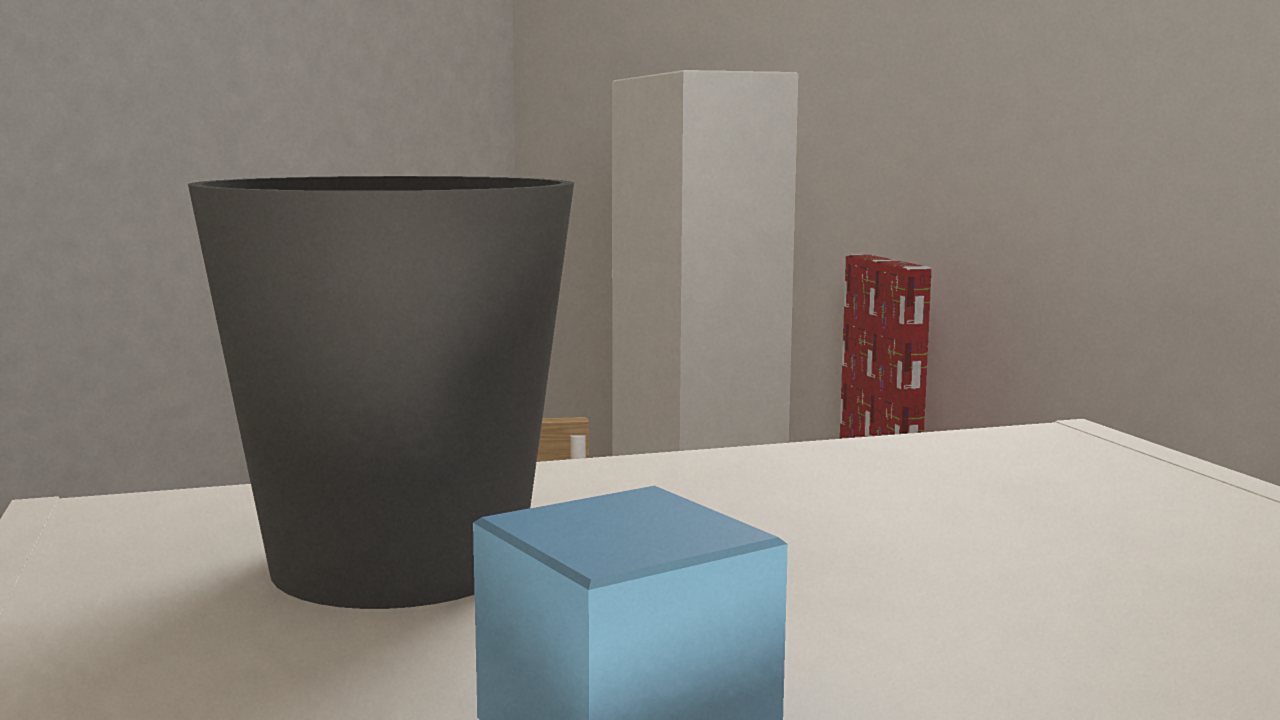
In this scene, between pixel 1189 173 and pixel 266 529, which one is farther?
pixel 1189 173

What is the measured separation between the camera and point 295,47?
11.785ft

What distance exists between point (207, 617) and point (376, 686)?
2.29 inches

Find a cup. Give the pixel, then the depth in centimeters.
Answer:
(384, 367), 27.2 centimeters

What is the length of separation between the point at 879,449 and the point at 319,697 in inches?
9.66

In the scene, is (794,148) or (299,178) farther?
(794,148)

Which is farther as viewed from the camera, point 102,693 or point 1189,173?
point 1189,173

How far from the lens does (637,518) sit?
0.226 m

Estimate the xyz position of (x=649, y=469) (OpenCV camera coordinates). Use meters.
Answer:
(0.003, 0.036, 0.411)

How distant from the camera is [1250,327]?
3003 mm

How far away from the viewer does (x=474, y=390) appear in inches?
11.10

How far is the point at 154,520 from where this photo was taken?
35.5cm

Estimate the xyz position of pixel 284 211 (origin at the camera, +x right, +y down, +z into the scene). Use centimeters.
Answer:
(-7.5, -3.1, 26.2)

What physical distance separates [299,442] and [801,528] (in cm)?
14.4

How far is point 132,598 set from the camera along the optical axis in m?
0.296

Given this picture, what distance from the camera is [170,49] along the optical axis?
3282 millimetres

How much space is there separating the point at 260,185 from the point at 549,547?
0.529 ft

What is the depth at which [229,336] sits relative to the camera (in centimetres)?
28.5
